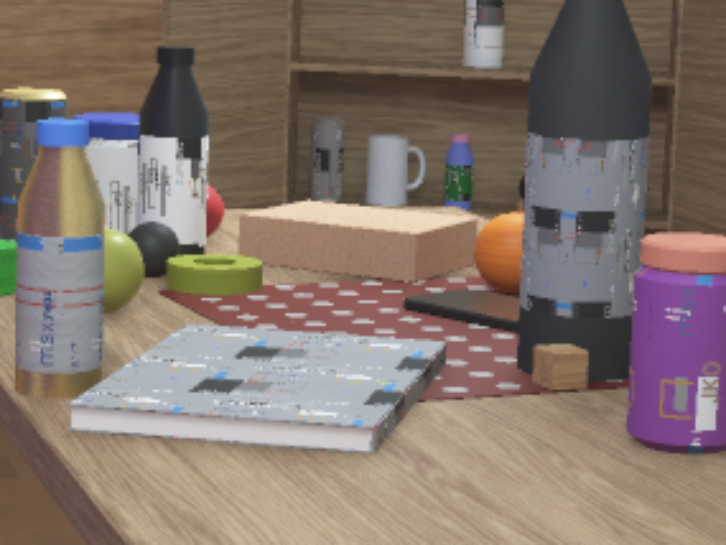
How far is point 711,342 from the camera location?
47.39 inches

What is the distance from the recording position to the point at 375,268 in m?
1.746

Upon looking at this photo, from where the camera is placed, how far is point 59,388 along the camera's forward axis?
1302mm

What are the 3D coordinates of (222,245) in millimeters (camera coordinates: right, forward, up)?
(-117, 1892, 22)

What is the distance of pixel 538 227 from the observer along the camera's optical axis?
4.564ft

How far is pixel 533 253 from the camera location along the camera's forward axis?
139.7 cm

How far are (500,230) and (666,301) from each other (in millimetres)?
476

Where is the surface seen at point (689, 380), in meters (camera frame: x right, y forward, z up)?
(0.175, 1.206, -0.058)

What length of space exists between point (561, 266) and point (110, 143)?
1.838 feet

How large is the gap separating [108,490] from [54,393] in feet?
0.670

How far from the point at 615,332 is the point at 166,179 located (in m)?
0.494

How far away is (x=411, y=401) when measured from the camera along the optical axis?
4.272 feet

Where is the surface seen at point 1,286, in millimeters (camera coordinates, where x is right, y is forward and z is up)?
(-258, 1619, -10)

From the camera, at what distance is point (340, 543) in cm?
102.9

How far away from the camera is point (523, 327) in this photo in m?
1.413

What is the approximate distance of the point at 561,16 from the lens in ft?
4.545
